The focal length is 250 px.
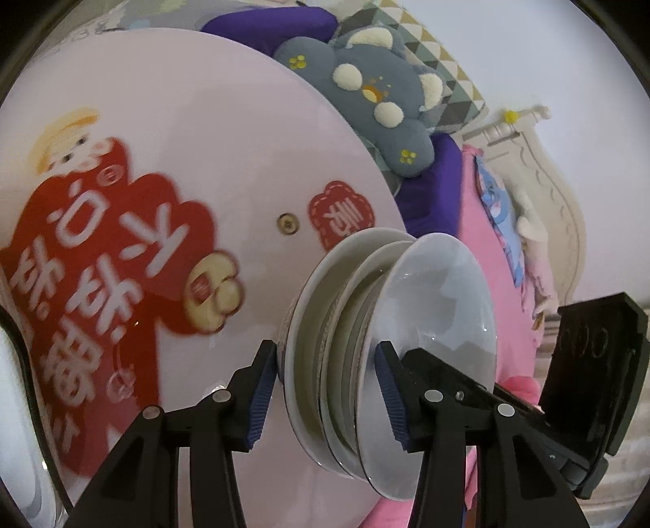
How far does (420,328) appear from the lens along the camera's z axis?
0.168 meters

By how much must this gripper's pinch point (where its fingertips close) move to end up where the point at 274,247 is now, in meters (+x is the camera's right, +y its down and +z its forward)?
(-0.038, -0.061, 0.051)

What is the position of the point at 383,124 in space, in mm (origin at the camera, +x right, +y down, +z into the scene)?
(208, -588, 805)

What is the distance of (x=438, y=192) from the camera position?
77.4 centimetres

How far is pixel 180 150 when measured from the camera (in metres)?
0.145

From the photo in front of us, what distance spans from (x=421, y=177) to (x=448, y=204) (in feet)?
0.543

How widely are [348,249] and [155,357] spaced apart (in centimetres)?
12.9

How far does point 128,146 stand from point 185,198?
0.213 ft

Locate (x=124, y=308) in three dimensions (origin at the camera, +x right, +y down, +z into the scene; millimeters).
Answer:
(-118, 14, 115)

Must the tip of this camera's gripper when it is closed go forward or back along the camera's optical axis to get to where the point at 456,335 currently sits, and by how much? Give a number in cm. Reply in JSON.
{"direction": "forward", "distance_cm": 4.0}

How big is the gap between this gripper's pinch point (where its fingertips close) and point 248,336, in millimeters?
59

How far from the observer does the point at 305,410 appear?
113 mm

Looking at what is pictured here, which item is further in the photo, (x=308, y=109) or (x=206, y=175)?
(x=308, y=109)

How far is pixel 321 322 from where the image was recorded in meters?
0.124

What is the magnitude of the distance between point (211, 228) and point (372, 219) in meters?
0.153

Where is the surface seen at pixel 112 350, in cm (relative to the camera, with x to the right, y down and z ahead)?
(-12.3, 3.8, 10.6)

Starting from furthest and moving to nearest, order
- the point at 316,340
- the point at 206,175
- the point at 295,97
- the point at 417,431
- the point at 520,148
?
1. the point at 520,148
2. the point at 295,97
3. the point at 206,175
4. the point at 316,340
5. the point at 417,431

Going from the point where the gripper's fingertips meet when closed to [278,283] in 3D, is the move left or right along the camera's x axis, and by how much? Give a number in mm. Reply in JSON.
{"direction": "left", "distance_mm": 34}

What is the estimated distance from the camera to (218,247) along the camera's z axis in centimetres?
15.8

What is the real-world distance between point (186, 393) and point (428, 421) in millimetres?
134

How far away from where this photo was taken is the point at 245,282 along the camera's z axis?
166 mm

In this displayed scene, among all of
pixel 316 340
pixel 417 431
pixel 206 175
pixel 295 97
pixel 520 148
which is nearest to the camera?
pixel 417 431

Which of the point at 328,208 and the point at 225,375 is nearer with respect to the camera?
the point at 225,375

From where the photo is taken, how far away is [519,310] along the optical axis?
1.335m

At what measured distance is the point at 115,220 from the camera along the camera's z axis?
115 millimetres

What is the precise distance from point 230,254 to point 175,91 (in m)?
0.155

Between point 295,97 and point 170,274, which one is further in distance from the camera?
point 295,97
